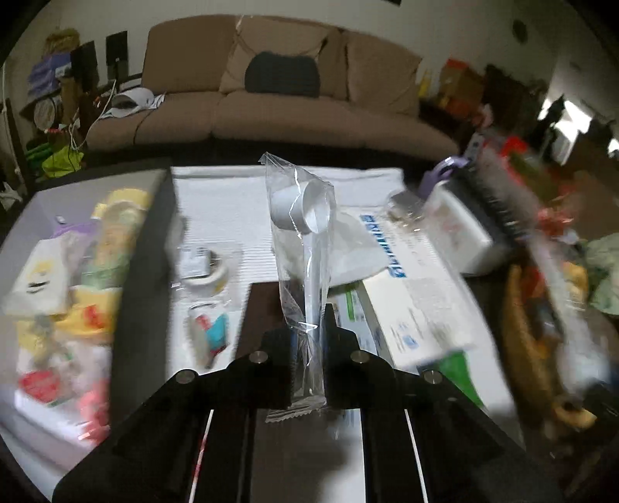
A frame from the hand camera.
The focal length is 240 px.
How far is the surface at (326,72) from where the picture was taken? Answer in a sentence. Measured from the camera, the surface at (326,72) is 41.9 inches away.
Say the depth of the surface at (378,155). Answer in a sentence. The surface at (378,155) sits 38.0 inches from the camera.
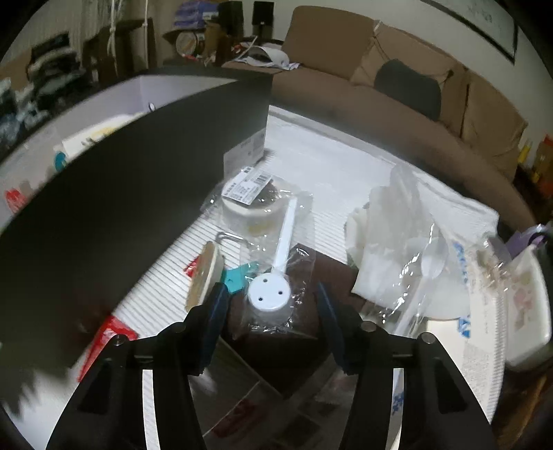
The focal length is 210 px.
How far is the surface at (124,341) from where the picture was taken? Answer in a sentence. Measured from the camera, the surface at (124,341) is 2.5 inches away.
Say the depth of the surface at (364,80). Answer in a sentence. The surface at (364,80) sits 33.9 inches from the camera.
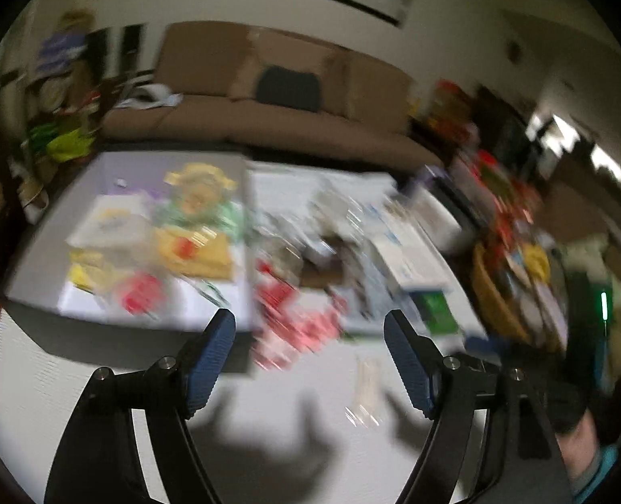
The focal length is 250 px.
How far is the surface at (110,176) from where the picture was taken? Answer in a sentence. Measured from the camera, the surface at (110,176) is 12.8 inches away.
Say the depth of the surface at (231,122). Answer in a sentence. The surface at (231,122) sits 34.7 inches from the camera.
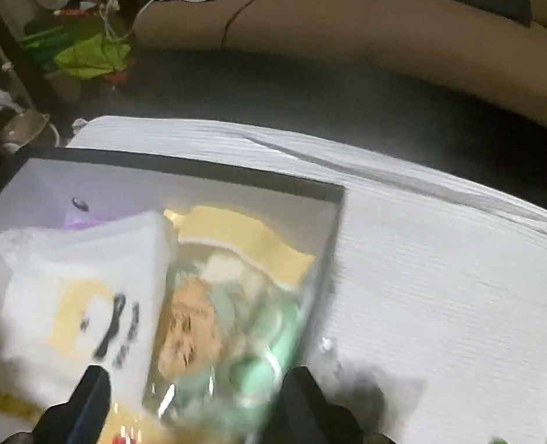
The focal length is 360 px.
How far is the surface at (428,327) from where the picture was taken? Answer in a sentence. Measured from the camera, the surface at (428,327) is 10.2 inches away.
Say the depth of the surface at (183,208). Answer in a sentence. The surface at (183,208) sits 10.0 inches from the camera.
